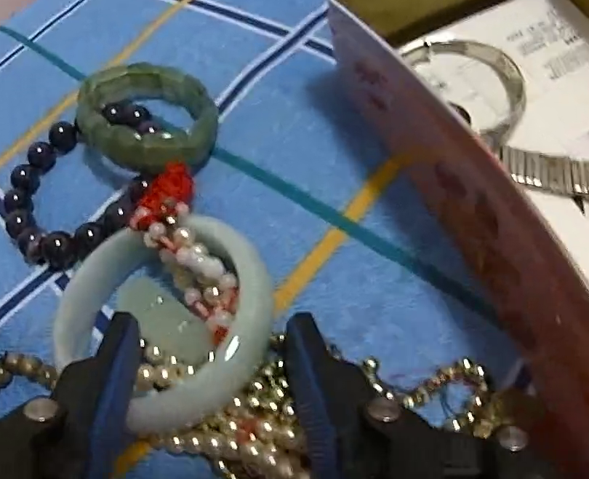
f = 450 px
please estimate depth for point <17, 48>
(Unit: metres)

0.229 metres

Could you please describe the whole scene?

Several pieces of jewellery, including green bangles, a dark beaded bracelet and a pile of shiny beads, lie on a blue cloth with white, yellow and teal stripes. On the right is the reddish side of what looks like a box, with silver-coloured metal bands beyond it. The dark fingers of a gripper reach in from the bottom edge.

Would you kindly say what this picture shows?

It shows a robot gripper over bangles and beaded jewellery on a striped blue cloth.

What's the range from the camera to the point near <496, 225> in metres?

0.112 metres

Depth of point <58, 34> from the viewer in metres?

0.231 metres

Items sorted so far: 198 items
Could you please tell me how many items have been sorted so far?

198 items

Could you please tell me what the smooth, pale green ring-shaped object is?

A bangle

